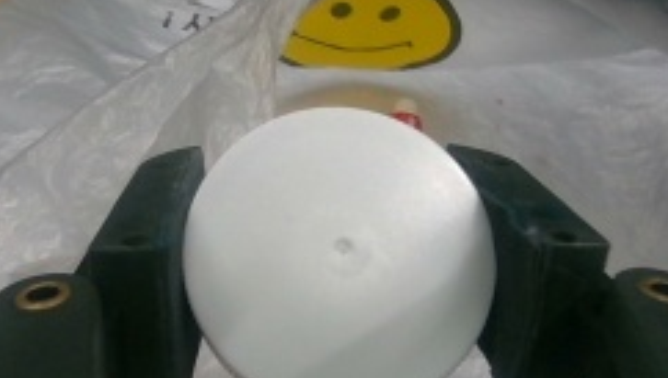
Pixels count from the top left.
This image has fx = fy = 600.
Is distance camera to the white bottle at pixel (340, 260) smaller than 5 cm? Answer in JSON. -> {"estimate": false}
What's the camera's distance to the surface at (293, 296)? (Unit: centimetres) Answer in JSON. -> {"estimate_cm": 7.5}
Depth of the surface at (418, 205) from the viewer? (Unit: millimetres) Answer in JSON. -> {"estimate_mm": 78}
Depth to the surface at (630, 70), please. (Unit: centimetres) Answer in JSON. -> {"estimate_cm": 41.7}
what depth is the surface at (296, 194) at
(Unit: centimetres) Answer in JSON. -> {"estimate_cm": 7.8}
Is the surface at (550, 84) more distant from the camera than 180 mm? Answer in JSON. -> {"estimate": true}
